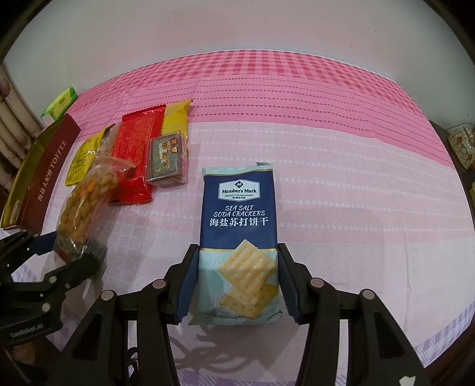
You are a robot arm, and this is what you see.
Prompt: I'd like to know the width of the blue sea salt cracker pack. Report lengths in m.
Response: 0.048

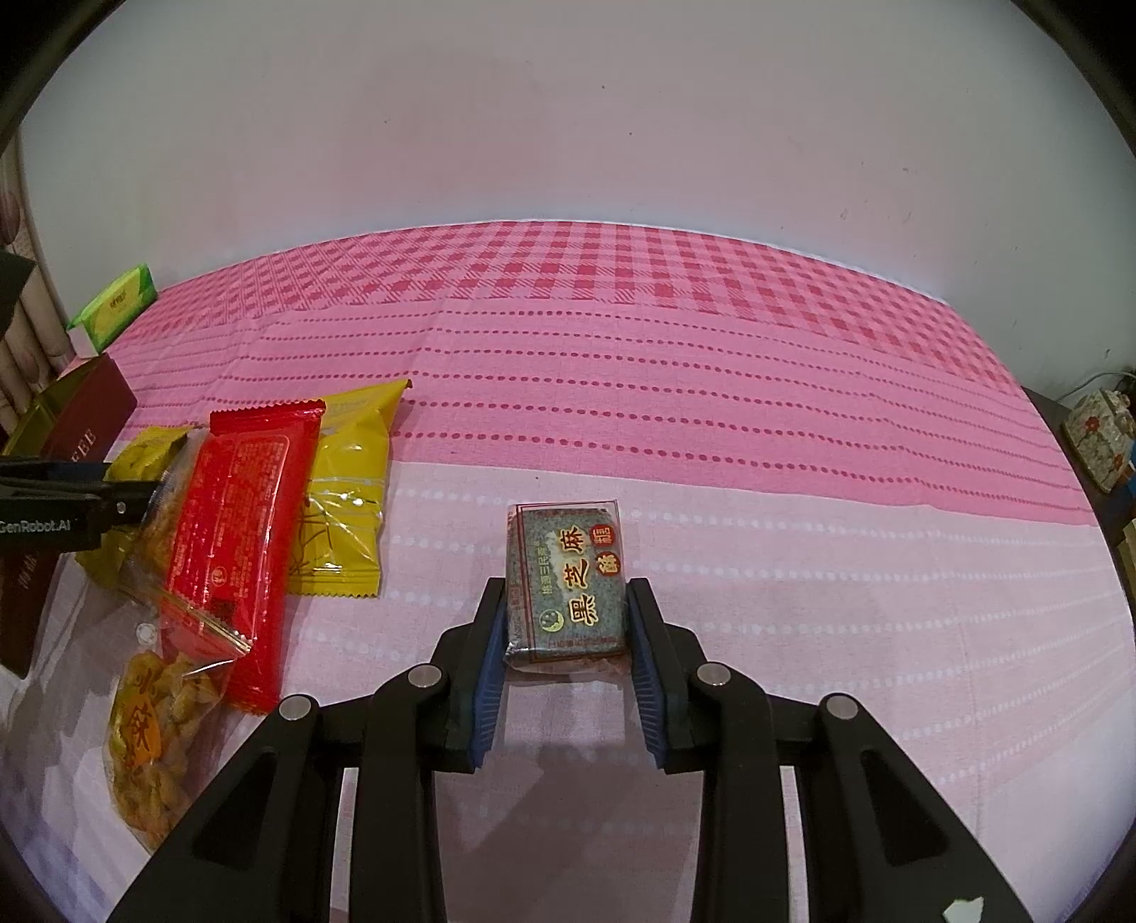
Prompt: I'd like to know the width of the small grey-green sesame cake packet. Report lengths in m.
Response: 0.030

